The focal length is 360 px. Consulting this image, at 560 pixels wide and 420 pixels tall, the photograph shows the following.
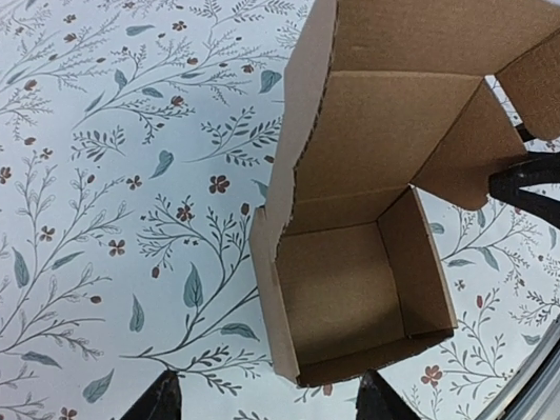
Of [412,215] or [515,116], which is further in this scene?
[515,116]

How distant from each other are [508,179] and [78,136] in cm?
32.2

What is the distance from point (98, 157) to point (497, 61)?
28.8 centimetres

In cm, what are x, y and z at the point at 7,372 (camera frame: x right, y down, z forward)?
(-20.2, 12.2, 19.5)

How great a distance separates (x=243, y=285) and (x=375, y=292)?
3.92 inches

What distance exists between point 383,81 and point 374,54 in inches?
0.84

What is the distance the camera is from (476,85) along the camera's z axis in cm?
14.9

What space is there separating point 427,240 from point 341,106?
0.405 ft

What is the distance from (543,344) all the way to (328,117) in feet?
1.034

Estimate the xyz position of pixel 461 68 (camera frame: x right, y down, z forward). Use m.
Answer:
(0.078, -0.060, 0.133)

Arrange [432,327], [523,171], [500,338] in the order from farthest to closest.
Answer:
[500,338]
[432,327]
[523,171]

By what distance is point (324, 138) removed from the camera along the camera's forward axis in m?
0.163

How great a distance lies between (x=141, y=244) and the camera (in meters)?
0.252

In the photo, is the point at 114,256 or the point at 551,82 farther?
the point at 114,256

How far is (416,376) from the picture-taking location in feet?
0.797

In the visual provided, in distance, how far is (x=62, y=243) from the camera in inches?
9.49

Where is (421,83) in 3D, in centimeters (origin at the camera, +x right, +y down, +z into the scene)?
(6.1, -5.4, 14.0)

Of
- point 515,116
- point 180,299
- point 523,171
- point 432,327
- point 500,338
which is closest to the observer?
point 523,171

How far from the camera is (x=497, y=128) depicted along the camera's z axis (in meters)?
0.156

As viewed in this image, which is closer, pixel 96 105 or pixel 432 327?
pixel 432 327

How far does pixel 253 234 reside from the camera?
246 millimetres

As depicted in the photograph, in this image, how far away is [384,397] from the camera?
77 millimetres

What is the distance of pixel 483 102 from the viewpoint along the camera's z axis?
154mm
